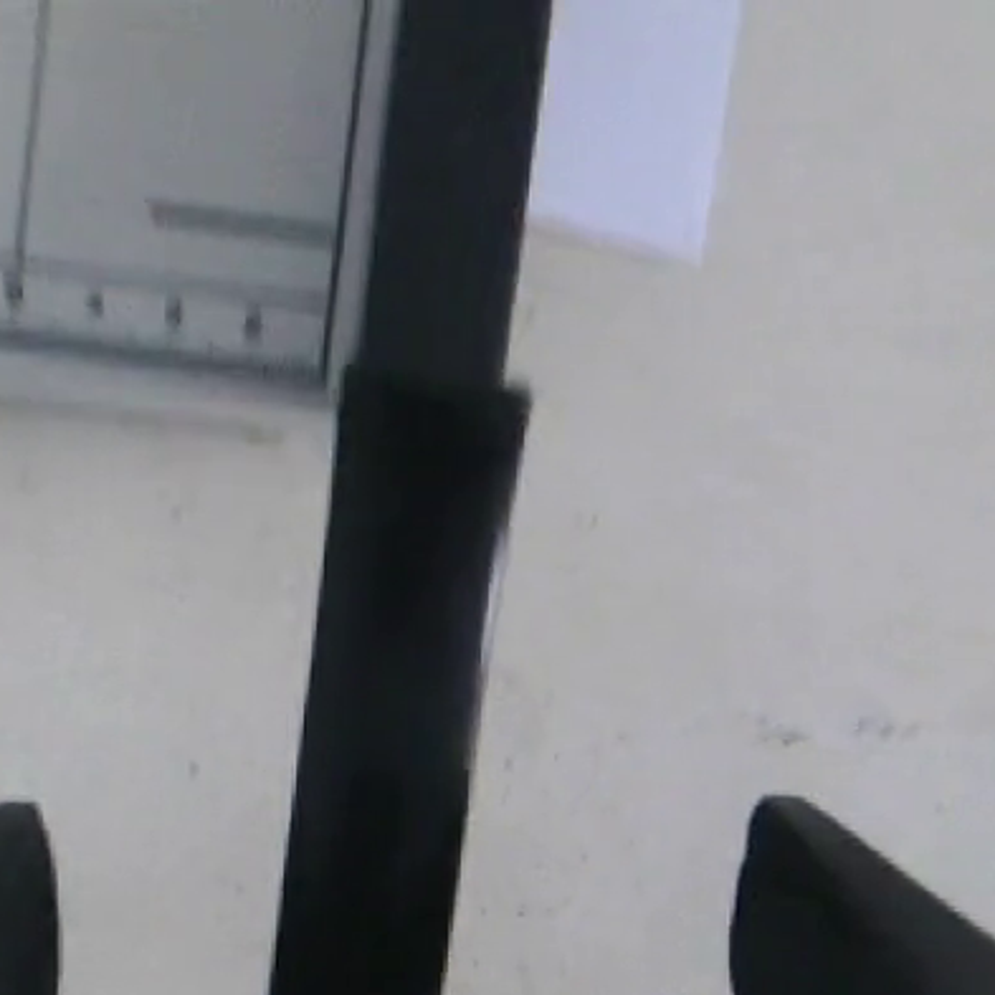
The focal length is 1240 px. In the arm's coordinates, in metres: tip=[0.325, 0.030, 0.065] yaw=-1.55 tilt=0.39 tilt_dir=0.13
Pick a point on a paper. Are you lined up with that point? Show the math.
Paper: at (636, 94)
Where the gripper would land: (411, 772)
Gap right in the image ≈ 0.032 m
Gap up in the image ≈ 0.104 m
Image right, in the arm's axes = (cos(yaw), sin(yaw)) = (cos(-1.55), sin(-1.55)) = (0.021, -1.000)
Image up, in the arm's axes = (-sin(yaw), cos(yaw)) = (1.000, 0.021)
Move = gap right * image right + gap up * image up = 0.032 * (0.021, -1.000) + 0.104 * (1.000, 0.021) = (0.105, -0.030) m
New position = tip + move = (0.325, 0.030) + (0.105, -0.030) = (0.430, 0.000) m
Length of the move = sqrt(0.105^2 + (-0.030)^2) = 0.109 m
Lined up (within 0.02 m)? 0.109 >= 0.02, so no
